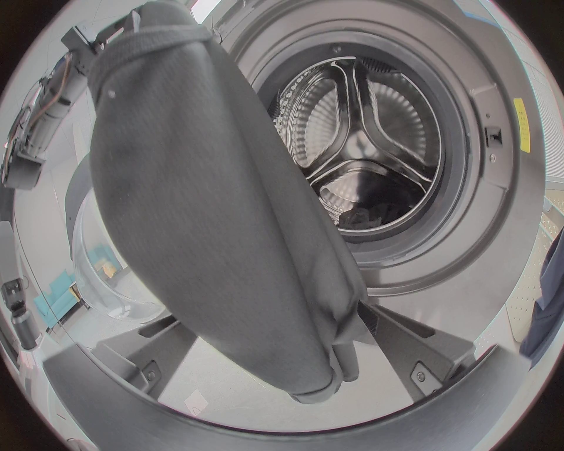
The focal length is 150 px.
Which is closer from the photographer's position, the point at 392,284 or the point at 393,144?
the point at 392,284

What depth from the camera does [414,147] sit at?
293 millimetres

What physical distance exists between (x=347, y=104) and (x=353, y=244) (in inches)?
14.56

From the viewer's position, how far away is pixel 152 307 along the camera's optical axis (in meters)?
0.25

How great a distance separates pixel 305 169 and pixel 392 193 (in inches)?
11.72

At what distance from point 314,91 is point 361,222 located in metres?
0.41

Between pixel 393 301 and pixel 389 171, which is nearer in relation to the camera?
pixel 393 301

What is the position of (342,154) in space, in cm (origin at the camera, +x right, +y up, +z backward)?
(17.6, 20.8, -40.4)

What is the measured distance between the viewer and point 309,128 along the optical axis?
0.44 m

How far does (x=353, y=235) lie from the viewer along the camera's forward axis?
270 mm

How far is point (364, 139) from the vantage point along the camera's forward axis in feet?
1.14

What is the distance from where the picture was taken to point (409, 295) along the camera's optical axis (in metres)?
0.18

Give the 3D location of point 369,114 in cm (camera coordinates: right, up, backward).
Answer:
(22.4, 28.6, -30.6)

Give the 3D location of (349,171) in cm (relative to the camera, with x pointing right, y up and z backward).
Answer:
(20.3, 16.1, -42.8)

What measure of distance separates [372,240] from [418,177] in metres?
0.28

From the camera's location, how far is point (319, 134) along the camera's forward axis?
423 millimetres

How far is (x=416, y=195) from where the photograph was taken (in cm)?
34.2

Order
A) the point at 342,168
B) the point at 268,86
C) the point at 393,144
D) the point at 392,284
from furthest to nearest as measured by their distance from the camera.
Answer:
1. the point at 342,168
2. the point at 393,144
3. the point at 392,284
4. the point at 268,86

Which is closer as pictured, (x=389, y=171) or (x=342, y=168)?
(x=389, y=171)

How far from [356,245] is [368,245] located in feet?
0.09

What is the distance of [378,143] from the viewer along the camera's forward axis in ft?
1.09

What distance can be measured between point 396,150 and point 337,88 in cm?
23.7

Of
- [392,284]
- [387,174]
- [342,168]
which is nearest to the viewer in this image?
[392,284]
